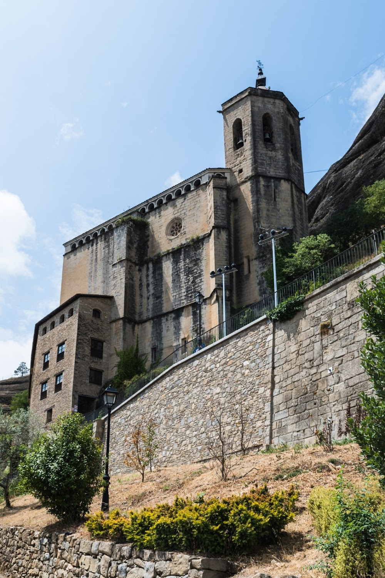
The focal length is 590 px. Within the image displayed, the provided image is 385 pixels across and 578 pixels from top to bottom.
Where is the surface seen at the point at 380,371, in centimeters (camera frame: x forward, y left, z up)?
(941, -297, -130)

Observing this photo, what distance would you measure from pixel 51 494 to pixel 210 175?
92.2 ft

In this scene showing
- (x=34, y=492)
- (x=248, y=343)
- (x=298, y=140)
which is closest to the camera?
(x=34, y=492)

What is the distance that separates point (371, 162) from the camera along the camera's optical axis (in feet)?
136

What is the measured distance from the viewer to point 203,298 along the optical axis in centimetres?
3584

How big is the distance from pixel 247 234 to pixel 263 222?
120 centimetres

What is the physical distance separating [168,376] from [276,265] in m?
11.8

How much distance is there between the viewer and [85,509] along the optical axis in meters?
14.7

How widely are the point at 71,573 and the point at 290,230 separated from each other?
2672cm

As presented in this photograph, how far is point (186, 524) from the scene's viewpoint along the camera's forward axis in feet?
30.2

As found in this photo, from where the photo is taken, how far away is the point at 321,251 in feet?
107

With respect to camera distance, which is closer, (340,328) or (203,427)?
(340,328)

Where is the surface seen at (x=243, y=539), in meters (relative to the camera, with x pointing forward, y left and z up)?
(8.98, -0.78, -3.78)

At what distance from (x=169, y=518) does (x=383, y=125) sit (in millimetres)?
38122

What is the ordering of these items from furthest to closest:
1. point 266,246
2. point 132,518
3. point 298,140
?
point 298,140 > point 266,246 > point 132,518

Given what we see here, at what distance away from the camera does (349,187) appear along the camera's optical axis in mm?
42344

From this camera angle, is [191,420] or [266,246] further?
[266,246]

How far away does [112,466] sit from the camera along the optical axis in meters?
25.2

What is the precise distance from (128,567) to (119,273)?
32.2 m

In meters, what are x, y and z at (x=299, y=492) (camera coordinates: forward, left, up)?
(11.33, -2.04, -3.87)

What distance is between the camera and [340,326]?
1681 centimetres

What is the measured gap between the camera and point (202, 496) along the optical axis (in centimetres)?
1111
